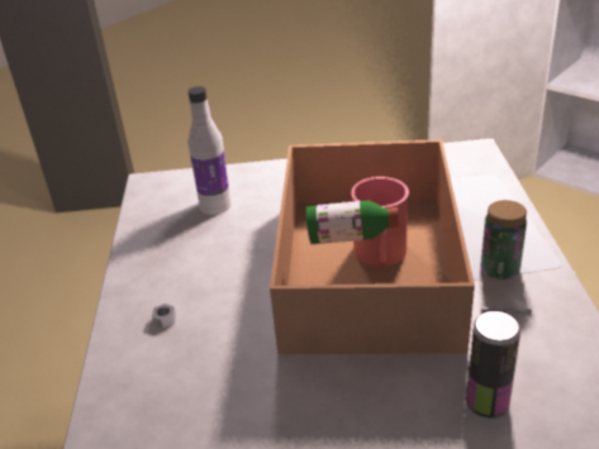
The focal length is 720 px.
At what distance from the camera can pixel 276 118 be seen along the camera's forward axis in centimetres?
293.5

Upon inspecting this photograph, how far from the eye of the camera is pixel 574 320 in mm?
1016

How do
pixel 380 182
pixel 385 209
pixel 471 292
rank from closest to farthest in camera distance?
1. pixel 471 292
2. pixel 385 209
3. pixel 380 182

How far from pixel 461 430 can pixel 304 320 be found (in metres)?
0.240

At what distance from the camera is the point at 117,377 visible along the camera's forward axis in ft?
3.221

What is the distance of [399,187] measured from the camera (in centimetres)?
112.9

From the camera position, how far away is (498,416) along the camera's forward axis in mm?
881

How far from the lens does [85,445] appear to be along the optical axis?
2.919 ft

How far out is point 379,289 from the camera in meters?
0.919

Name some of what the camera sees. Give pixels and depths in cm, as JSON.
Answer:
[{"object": "bottle", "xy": [348, 221], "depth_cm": 102.5}, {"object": "mug", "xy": [388, 240], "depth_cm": 110.8}, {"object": "nut", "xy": [161, 318], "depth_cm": 105.1}]

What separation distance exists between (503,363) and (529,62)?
1.584m

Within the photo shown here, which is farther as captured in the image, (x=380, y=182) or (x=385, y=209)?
(x=380, y=182)

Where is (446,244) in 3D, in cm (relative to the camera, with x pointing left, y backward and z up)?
(-23.4, -115.0, -3.2)

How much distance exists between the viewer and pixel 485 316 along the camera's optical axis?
841 mm

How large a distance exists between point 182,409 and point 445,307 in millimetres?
365

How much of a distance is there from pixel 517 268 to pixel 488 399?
28.2cm

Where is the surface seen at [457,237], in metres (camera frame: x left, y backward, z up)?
(-0.222, -1.014, -0.018)

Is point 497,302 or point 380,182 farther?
point 380,182
